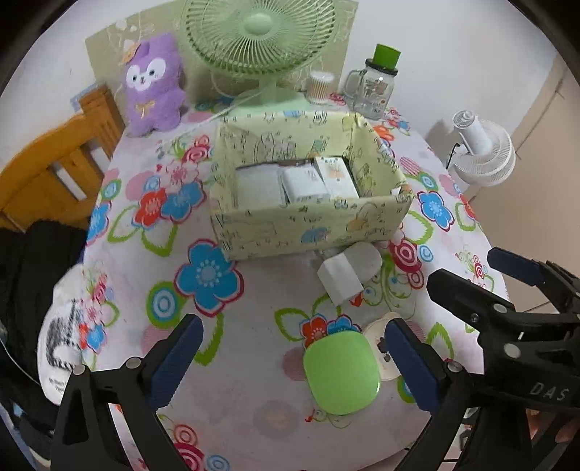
measured depth of the box at (308, 232): 21 centimetres
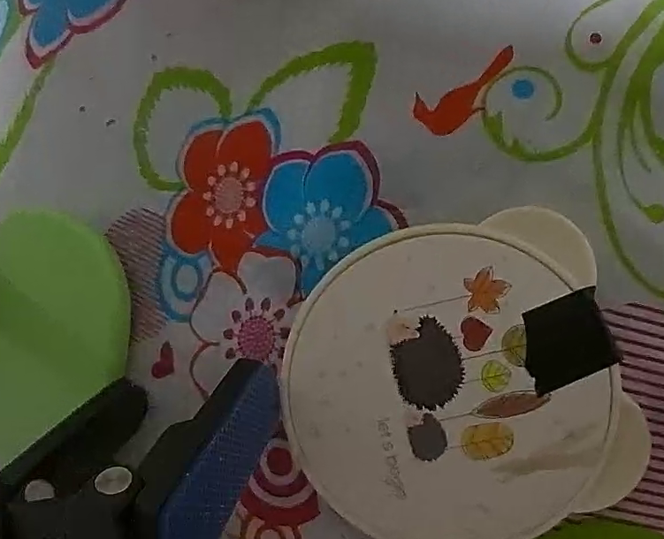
measured depth of the cream hedgehog coaster at (455, 408): 11 centimetres
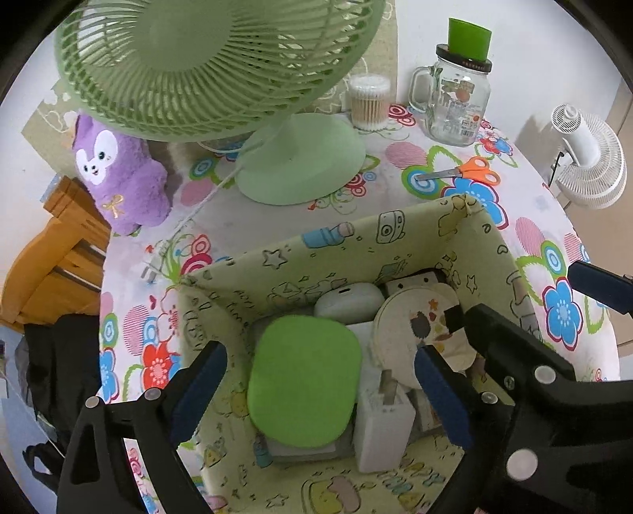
measured depth of the surface at (398, 154): 27 centimetres
